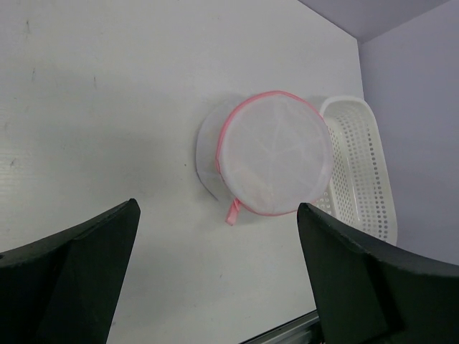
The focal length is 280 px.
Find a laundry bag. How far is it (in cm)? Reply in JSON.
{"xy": [265, 150], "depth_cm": 35.1}
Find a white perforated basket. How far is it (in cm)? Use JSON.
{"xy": [357, 196], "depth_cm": 69.4}
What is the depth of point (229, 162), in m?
0.34
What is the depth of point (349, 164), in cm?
69.3
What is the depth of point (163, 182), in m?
0.40
